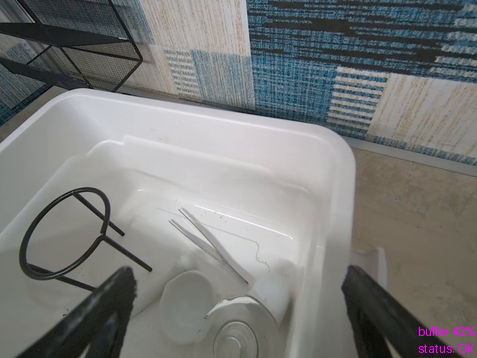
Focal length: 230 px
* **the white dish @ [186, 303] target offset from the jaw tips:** 0.06 m left / 0.17 m down / 0.10 m forward
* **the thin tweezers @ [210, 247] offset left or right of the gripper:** 0.04 m left
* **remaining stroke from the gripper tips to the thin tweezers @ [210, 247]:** 0.16 m
